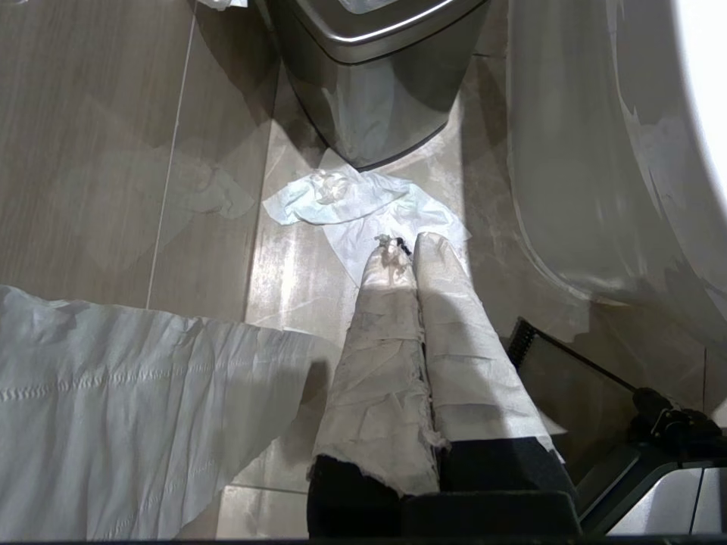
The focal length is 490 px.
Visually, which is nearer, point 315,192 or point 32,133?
point 32,133

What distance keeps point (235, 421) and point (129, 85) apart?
0.234 m

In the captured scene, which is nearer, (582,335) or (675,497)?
(675,497)

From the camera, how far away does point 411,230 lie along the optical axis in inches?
26.80

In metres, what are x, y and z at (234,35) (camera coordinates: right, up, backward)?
(-0.138, 0.252, -0.528)

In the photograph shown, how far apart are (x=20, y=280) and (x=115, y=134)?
0.386ft

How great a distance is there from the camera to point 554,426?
0.643 m

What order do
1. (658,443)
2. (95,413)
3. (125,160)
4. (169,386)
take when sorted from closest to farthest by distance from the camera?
(95,413) → (169,386) → (125,160) → (658,443)

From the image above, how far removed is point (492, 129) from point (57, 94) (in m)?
0.586

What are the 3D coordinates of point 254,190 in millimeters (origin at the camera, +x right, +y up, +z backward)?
(-147, 109, -663)

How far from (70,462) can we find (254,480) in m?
0.559

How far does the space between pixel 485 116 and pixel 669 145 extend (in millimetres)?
475

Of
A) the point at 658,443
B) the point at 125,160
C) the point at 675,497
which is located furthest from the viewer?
the point at 658,443

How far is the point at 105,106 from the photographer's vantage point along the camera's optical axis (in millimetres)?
309

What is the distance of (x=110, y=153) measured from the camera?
0.319 meters

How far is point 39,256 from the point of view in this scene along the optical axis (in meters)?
0.266

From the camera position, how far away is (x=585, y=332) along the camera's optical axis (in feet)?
2.241

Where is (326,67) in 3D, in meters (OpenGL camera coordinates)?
(-0.033, 0.180, -0.438)

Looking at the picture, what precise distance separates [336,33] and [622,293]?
0.462 metres

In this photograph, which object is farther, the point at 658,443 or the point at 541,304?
the point at 541,304

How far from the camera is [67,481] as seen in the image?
143mm

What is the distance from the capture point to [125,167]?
33.7 centimetres

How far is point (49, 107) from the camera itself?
26.1 cm
